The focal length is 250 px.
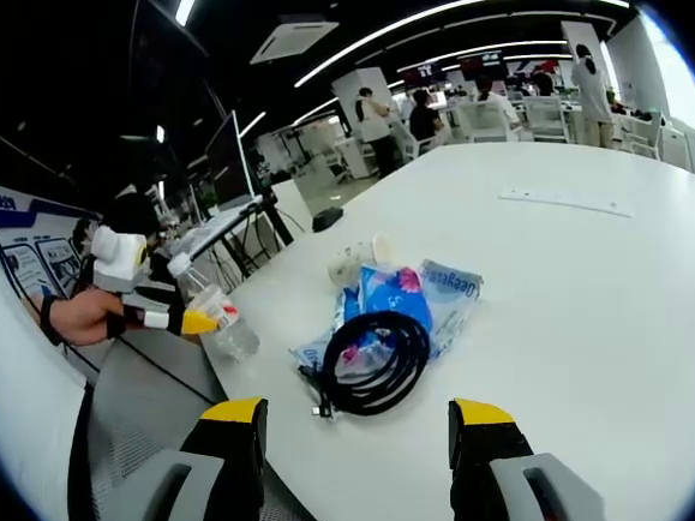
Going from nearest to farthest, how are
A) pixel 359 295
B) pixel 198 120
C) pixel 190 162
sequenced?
pixel 359 295 → pixel 198 120 → pixel 190 162

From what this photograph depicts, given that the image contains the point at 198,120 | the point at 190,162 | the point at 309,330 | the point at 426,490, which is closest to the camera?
the point at 426,490

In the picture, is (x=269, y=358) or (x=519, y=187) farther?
(x=519, y=187)

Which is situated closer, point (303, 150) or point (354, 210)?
point (354, 210)

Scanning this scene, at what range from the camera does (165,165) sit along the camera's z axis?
3.959 feet

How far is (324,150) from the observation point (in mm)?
4578

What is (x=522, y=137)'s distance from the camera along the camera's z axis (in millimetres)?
1983

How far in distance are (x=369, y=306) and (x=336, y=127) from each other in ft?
16.249

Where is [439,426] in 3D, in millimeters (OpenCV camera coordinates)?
(76, 134, 164)

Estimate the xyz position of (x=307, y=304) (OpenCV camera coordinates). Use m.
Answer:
(-0.063, 0.069, 0.393)

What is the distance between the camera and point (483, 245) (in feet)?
1.118

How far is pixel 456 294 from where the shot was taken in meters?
0.262

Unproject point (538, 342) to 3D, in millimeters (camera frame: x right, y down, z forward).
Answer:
(183, 74, 182)

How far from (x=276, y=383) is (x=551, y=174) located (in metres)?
0.717

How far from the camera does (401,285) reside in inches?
12.10

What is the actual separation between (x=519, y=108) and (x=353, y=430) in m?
3.295

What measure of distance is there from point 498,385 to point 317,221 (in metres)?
0.560

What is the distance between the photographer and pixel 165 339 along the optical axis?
13.50 inches

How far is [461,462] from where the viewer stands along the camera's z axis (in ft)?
0.185

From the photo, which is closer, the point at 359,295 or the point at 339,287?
the point at 359,295

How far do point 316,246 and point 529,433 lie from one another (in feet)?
1.723

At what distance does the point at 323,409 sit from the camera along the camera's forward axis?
19.8 centimetres

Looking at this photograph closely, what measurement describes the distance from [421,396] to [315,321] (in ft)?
0.636
